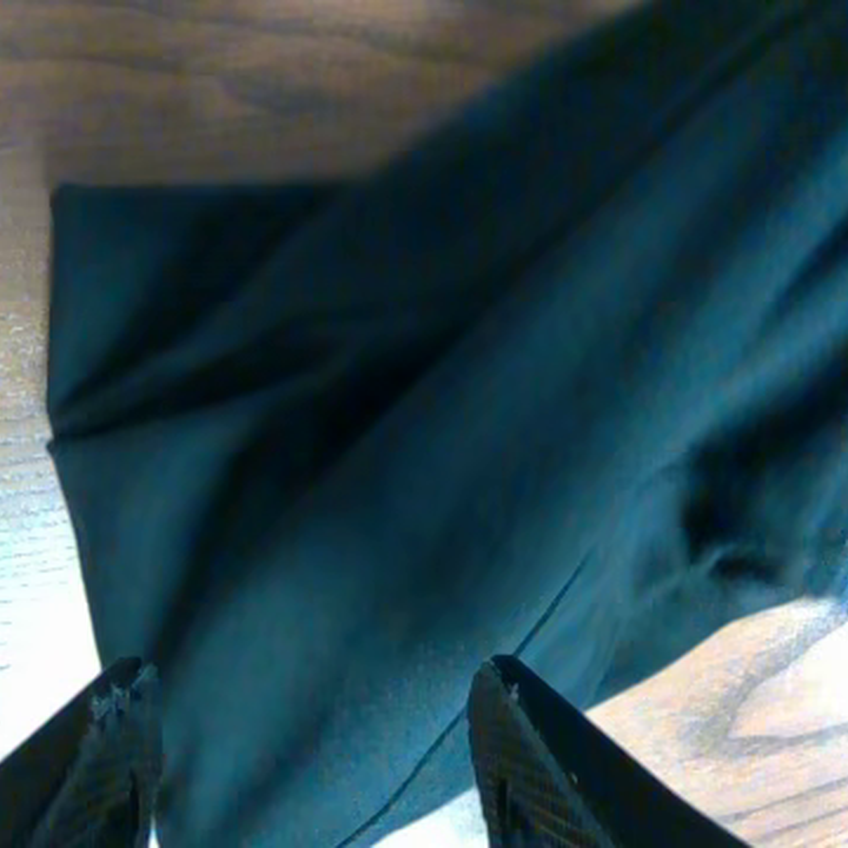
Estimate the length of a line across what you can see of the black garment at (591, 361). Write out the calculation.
Real span ≈ 19.7 cm
Opposite edges: (505, 85), (682, 652)
Apparent span = √((682 − 505)² + (652 − 85)²) = 594 px
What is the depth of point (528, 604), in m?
0.232
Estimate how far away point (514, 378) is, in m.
0.230
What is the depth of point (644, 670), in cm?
26.0
